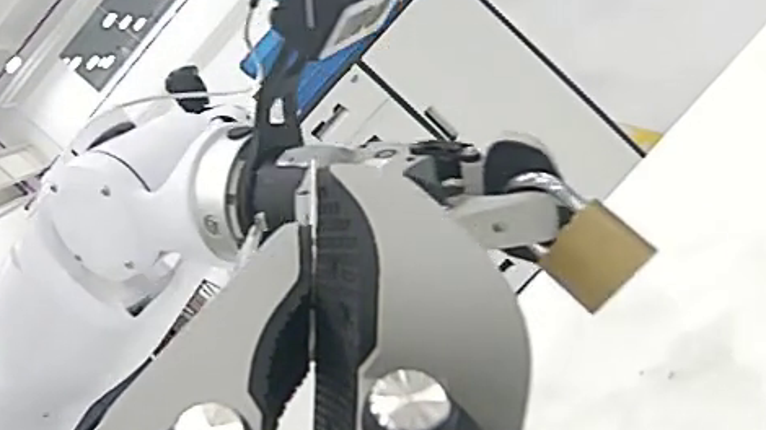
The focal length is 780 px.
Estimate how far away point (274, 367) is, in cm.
12.0
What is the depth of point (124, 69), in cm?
762.7
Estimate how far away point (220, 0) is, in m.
7.384
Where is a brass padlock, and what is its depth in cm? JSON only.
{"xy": [610, 250], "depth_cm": 34.4}
